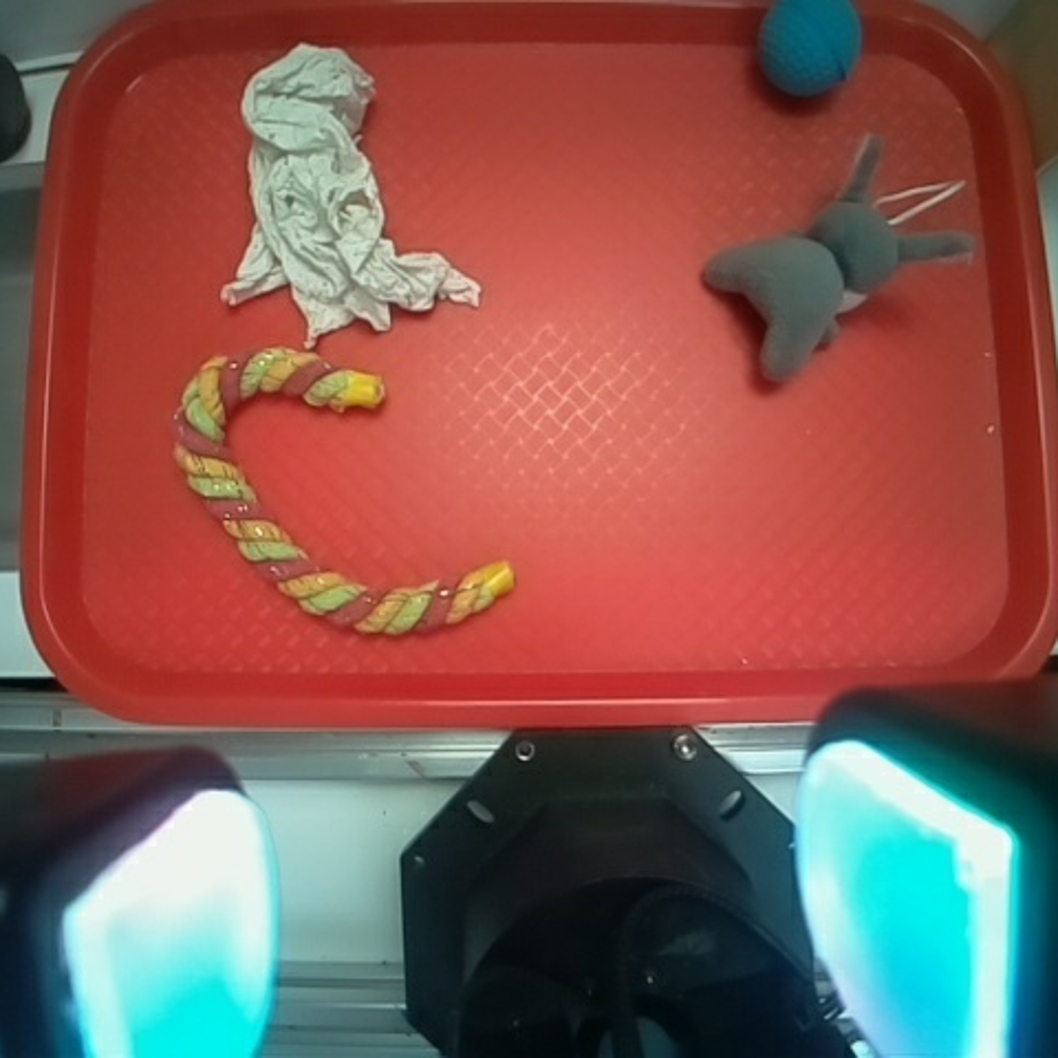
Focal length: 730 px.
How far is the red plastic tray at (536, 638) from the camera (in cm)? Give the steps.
Real size ~ 42.4 cm
Opposite edges: (31, 363), (1052, 363)
Size in the image = 1052 - 31 = 1021 px
Distance = focal length * real size / size in the image = 730 * 42.4 / 1021 = 30.3 cm
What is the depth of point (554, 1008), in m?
0.204
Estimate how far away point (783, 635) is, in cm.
29.8
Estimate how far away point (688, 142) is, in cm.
31.0
